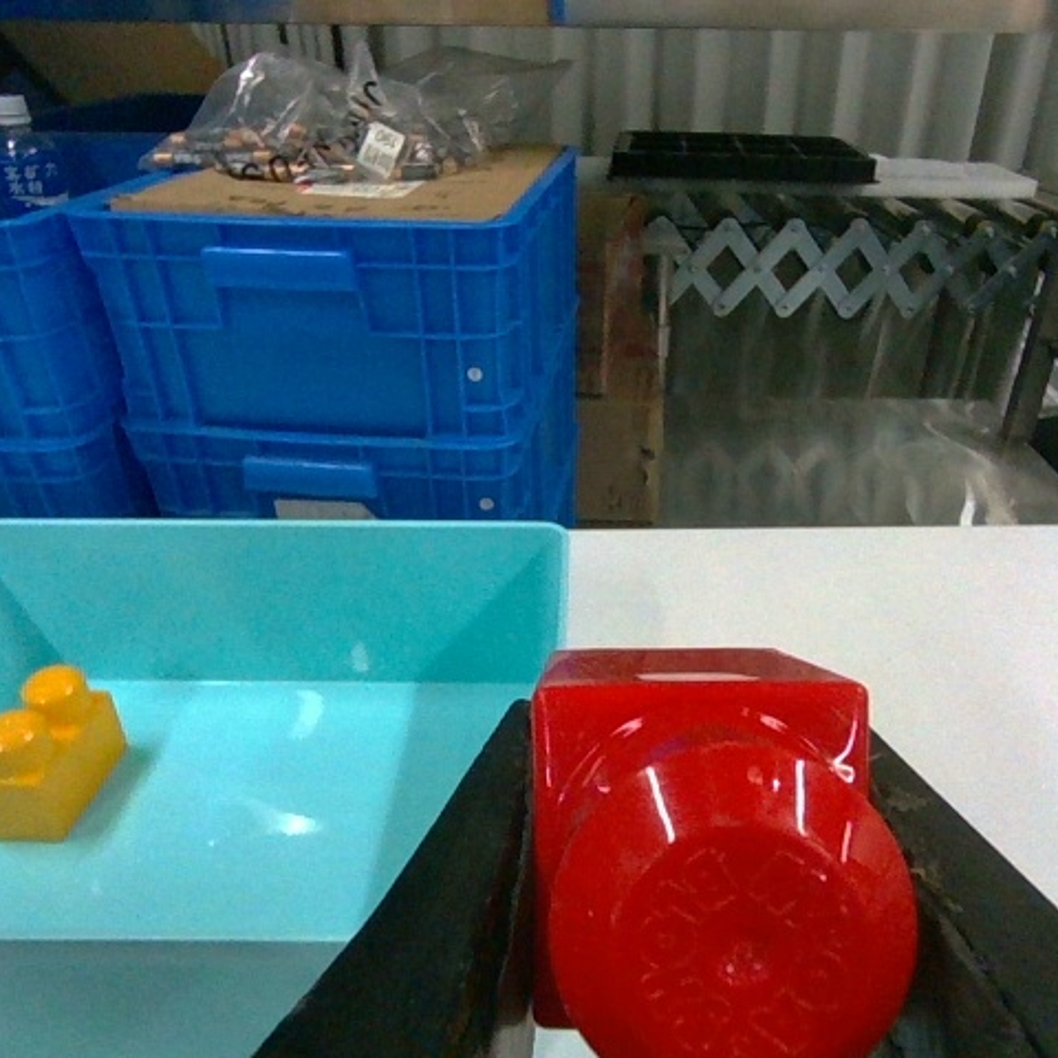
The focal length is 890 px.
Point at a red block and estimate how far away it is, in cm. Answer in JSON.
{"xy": [699, 851], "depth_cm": 6.4}
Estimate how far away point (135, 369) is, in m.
0.656
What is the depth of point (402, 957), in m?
0.065
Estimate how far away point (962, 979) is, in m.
0.067
